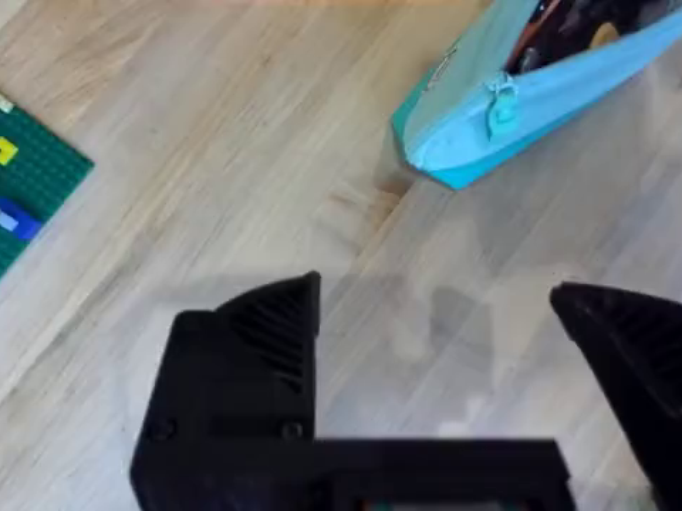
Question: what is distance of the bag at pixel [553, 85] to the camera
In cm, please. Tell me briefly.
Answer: Close to 32.3 cm.

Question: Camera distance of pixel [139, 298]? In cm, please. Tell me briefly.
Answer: Its depth is about 36.8 cm.

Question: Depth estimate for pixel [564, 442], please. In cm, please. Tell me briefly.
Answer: Roughly 37.6 cm.

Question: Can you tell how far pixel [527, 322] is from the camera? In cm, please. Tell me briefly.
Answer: Close to 38.6 cm.

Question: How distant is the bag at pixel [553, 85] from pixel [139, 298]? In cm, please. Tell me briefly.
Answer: ~30.9 cm

